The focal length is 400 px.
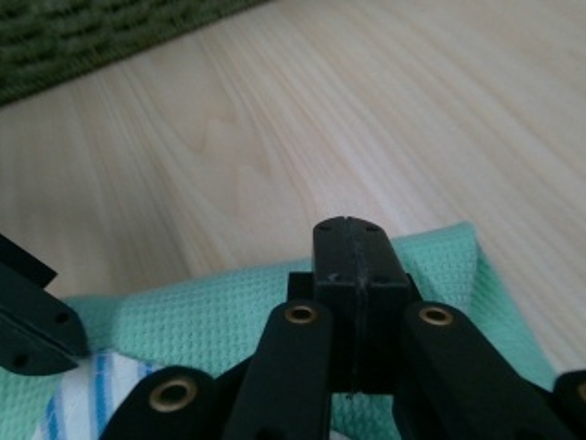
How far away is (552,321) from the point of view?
0.427 ft

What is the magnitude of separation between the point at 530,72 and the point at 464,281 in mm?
137

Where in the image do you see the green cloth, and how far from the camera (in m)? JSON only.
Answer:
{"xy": [220, 321], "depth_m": 0.096}

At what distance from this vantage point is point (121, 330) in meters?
0.096

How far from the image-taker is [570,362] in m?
0.123

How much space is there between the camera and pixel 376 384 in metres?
0.075

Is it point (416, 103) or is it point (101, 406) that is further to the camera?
point (416, 103)

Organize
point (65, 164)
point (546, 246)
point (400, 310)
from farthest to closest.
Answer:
point (65, 164), point (546, 246), point (400, 310)

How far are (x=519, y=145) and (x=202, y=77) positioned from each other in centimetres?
16.2

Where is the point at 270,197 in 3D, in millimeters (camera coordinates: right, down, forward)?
(-10, -10, 171)

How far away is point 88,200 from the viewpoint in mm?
185

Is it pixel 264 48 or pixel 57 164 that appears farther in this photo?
pixel 264 48

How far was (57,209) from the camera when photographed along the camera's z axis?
0.185 metres

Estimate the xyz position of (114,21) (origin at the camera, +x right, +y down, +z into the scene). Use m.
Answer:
(-0.097, -0.108, 0.219)

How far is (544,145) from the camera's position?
0.165 meters

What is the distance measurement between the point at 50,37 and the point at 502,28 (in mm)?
239

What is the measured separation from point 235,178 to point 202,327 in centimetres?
9.5

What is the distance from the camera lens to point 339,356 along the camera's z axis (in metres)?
0.075
